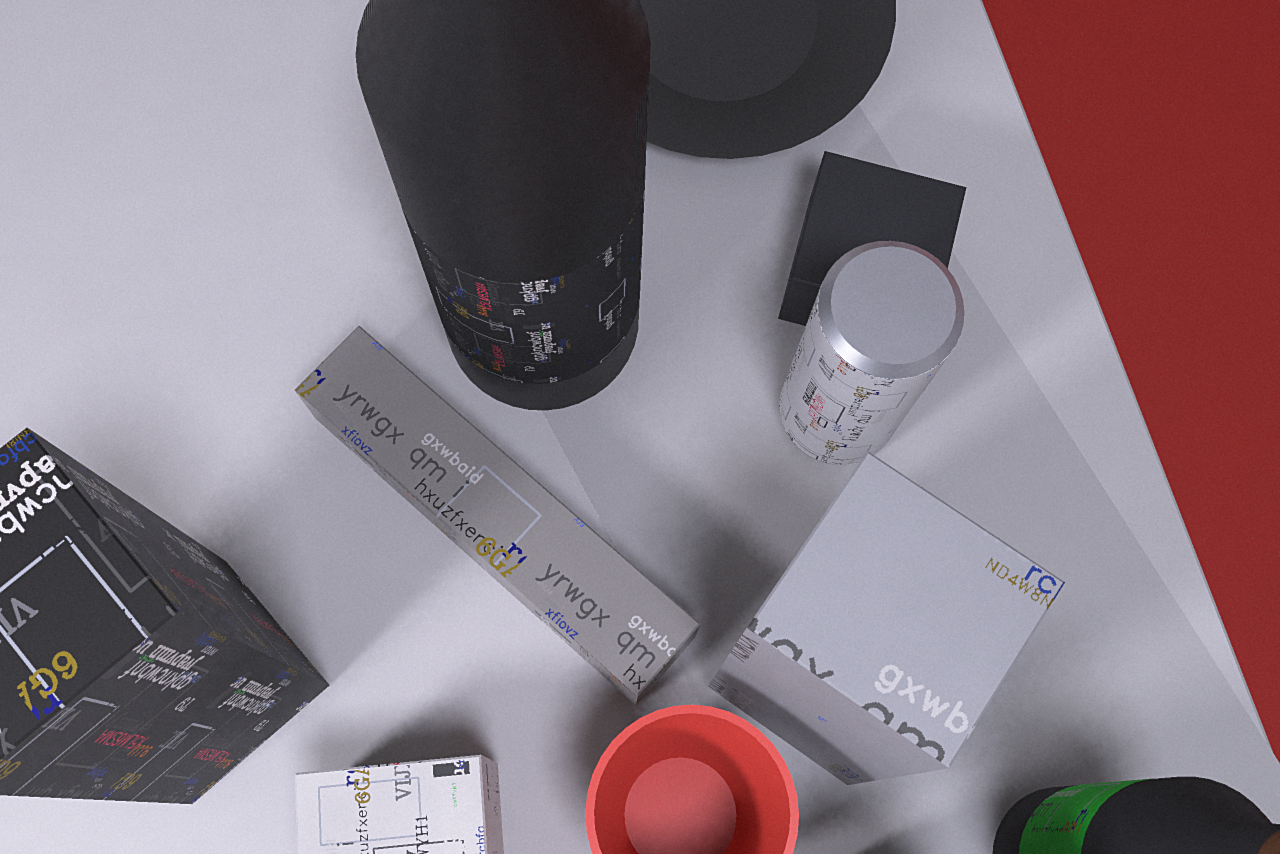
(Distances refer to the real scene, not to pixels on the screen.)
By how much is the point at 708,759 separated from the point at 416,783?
12.7 centimetres

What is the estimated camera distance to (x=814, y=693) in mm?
444

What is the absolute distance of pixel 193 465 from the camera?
62.3 cm

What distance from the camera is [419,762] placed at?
514 millimetres

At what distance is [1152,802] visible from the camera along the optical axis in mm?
446

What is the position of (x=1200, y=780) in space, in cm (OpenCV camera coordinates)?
(18.1, 11.4, 45.4)

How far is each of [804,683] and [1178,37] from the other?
1.28 metres

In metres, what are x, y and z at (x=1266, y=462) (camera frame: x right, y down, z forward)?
(0.612, 0.035, 1.375)

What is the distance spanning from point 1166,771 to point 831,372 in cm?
23.5

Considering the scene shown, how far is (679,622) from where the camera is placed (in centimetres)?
56.2

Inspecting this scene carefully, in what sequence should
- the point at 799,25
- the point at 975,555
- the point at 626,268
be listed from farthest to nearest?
the point at 799,25
the point at 626,268
the point at 975,555

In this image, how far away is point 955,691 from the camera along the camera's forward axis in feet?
1.36

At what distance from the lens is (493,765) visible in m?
0.57

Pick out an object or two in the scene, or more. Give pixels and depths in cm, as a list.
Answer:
- can (869, 350): 50.0 cm

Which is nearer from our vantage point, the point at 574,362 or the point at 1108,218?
the point at 574,362

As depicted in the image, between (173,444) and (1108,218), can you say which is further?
(1108,218)

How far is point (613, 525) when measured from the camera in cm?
61.8

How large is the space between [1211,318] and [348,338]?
108.1 centimetres
